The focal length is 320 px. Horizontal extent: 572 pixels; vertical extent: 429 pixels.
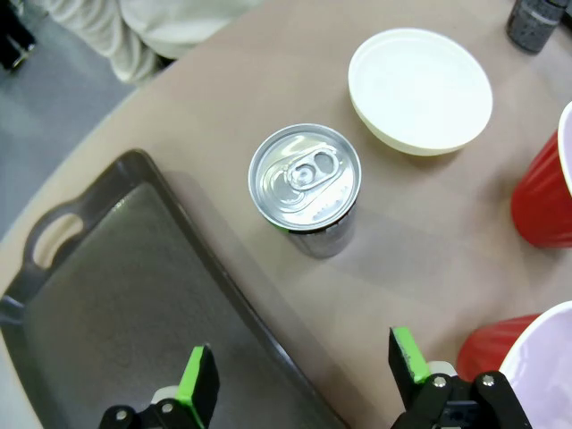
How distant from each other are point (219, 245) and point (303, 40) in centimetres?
21.1

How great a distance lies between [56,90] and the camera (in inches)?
51.94

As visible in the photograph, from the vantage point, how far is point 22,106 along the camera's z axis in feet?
4.42

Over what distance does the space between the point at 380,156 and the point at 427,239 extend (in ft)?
0.26

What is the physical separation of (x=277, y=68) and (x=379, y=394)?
0.29m

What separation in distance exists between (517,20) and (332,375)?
0.41m

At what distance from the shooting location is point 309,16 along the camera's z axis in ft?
0.95

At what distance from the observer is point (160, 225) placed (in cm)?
25.0

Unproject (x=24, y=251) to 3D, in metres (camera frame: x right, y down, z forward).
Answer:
(-0.262, 0.031, 0.261)

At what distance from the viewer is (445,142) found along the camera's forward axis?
0.20 meters

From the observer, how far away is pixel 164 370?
22.7cm

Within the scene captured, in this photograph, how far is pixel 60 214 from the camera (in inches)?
10.26

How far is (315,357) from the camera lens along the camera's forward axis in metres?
0.23

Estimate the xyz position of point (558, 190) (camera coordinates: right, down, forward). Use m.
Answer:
(0.190, -0.021, 0.161)

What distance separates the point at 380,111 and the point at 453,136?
0.06 metres

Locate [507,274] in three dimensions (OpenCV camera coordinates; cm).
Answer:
(19.7, 4.6, 22.8)

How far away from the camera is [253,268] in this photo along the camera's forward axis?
0.792 ft

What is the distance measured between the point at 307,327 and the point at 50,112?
1.71 meters
